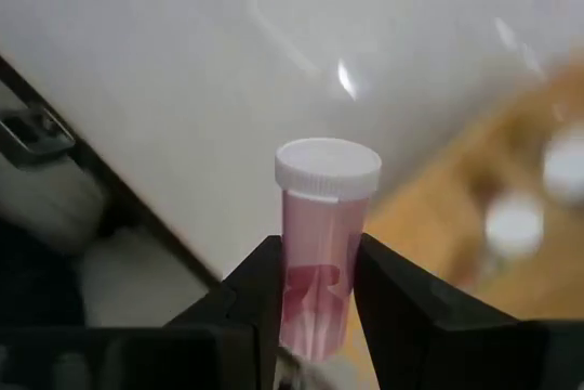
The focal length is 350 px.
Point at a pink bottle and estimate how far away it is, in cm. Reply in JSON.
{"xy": [327, 167], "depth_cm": 7.3}
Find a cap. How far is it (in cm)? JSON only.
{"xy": [514, 223], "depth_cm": 17.9}
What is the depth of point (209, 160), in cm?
29.2
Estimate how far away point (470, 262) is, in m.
0.241
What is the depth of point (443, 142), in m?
0.230
